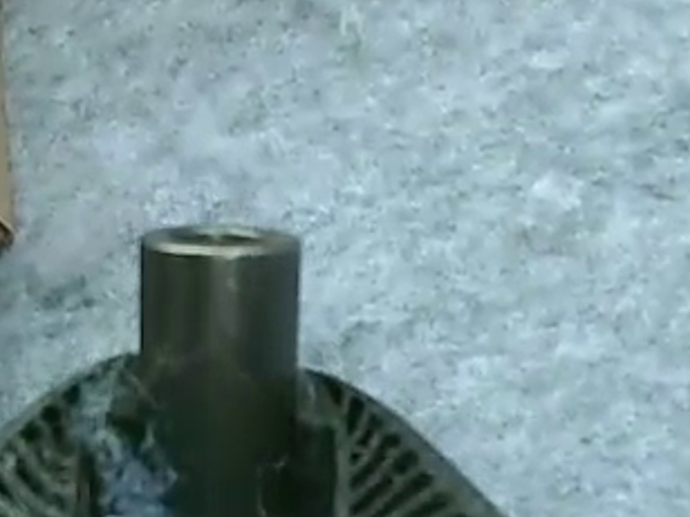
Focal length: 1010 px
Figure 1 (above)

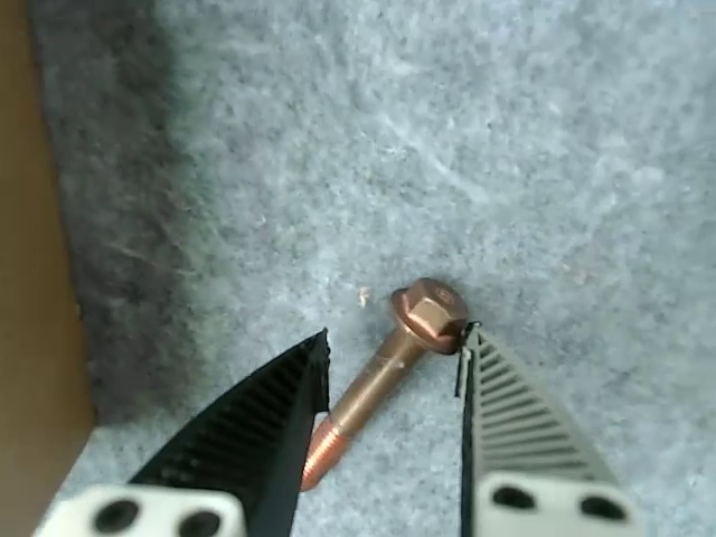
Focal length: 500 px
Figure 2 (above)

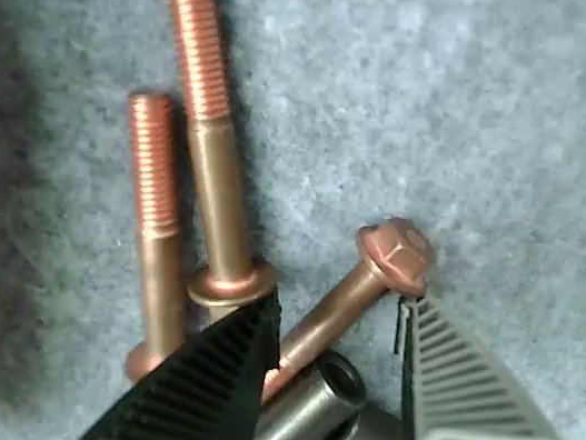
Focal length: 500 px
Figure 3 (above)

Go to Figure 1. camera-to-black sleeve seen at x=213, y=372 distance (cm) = 10.6
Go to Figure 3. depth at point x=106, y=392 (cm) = 14.4
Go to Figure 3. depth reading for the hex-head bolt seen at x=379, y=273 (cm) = 11.2
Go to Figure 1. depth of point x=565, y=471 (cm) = 17.0
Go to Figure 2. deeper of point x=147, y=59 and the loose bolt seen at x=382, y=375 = loose bolt seen at x=382, y=375
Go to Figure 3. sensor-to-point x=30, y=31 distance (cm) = 10.0
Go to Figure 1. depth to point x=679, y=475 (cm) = 16.6
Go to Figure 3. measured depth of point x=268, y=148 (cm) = 11.2
